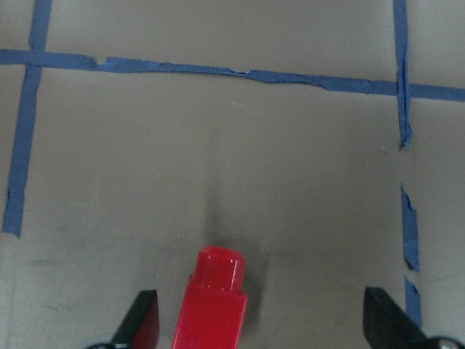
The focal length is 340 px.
### camera to the red block distance pls
(Unit: cm) Digits only.
16.7

### What is the two-direction offset between the gripper axis and the red block in cm? Digits only. Use signs: + is right and up.
[-2.3, -1.5]

